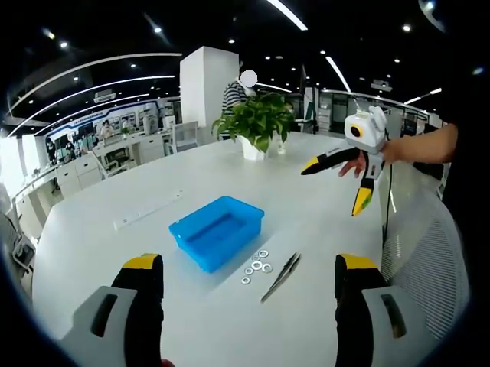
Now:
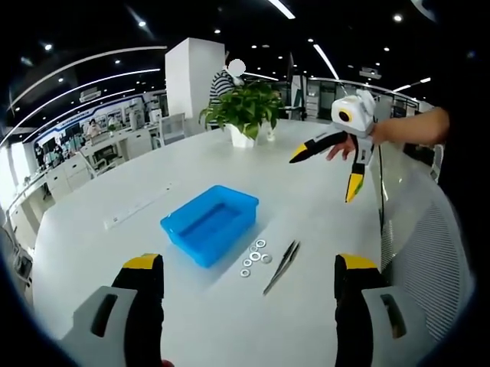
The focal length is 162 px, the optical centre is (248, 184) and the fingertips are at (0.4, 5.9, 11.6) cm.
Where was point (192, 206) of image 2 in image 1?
[200, 214]
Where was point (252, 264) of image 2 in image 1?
[253, 272]
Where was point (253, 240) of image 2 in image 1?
[256, 250]
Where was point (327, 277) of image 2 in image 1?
[326, 285]
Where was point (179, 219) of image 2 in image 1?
[187, 225]
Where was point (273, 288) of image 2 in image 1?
[271, 295]
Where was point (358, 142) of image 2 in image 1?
[369, 158]
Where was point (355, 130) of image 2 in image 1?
[366, 146]
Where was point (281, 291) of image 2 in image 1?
[280, 299]
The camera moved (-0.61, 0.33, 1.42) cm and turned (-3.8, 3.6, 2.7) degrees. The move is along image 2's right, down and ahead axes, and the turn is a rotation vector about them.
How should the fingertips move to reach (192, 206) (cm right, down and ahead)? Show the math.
Same point in image 1: (200, 214)
Lens distortion: small
Corrected for the turn = (200, 214) rotated by (3.8, -3.6, -2.7) degrees = (191, 206)
Shift in x = 191 - 192 = -1 px, too small to triangulate
Depth by eye: about 32.5 cm
Right of the camera: about -11.7 cm
Down from the camera: about 4.7 cm
From the fingertips = (right, down, depth) - fingertips = (-11.7, 4.7, 32.5) - (0.4, 5.9, 11.6) = (-12.1, -1.2, 20.9) cm
If I closed now, would that point be between the fingertips? no
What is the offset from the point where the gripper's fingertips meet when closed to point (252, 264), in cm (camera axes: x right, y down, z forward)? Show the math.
Same point in image 1: (253, 272)
Lens distortion: too large to triangulate
Depth by eye: about 24.5 cm
Right of the camera: about 0.7 cm
Down from the camera: about 13.3 cm
From the fingertips = (right, down, depth) - fingertips = (0.7, 13.3, 24.5) - (0.4, 5.9, 11.6) = (0.3, 7.4, 12.9) cm
If I closed now, would that point be between the fingertips? no
